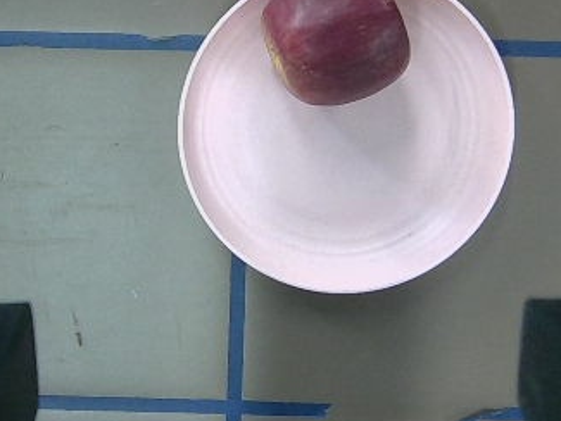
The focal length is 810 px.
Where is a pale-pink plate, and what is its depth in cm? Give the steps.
Pixel: (342, 207)
Opposite edges: (178, 127), (513, 127)
Size in pixels = 513 - 178 = 335 px
Actual size ≈ 19.7 cm
Distance = focal length × actual size / size in pixels = 810 × 19.7 / 335 = 47.6 cm
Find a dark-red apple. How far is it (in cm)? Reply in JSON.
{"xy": [335, 33], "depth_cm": 41.6}
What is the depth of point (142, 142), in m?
0.51
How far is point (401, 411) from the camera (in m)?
0.53
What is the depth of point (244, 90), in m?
0.49
